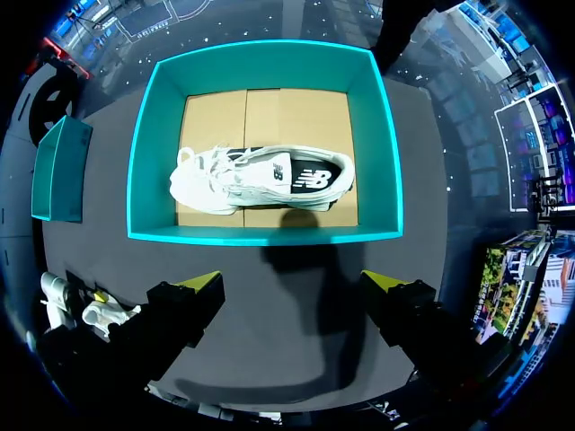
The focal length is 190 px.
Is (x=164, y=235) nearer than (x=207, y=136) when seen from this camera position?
Yes

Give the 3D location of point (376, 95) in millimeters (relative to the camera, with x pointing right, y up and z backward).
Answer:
(128, 168, -231)

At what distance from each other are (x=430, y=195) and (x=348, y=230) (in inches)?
10.98

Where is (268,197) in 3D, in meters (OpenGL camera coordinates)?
(-0.030, 0.012, -0.241)

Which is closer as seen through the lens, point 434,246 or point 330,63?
point 330,63

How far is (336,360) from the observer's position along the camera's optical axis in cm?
33.9

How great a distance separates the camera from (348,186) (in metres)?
0.238

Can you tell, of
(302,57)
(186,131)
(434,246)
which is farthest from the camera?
(434,246)

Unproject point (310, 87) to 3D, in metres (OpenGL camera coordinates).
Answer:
(0.038, 0.248, -0.338)

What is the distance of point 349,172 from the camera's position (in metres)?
0.225

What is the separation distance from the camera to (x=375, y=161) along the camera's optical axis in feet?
0.884

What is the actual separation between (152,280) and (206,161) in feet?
1.015

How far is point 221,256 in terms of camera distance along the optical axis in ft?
1.098

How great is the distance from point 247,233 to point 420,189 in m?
0.378

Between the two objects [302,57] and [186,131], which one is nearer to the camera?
[302,57]

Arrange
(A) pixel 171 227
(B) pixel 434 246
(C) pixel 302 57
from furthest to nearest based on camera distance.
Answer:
(B) pixel 434 246, (A) pixel 171 227, (C) pixel 302 57

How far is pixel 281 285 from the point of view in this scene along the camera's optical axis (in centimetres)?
34.0

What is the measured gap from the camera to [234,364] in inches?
12.83

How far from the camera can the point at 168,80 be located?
0.798 feet

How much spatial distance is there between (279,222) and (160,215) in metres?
0.217

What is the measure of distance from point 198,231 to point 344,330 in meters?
0.358

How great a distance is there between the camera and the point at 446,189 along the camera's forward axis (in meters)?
0.370

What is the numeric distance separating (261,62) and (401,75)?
1.382 metres
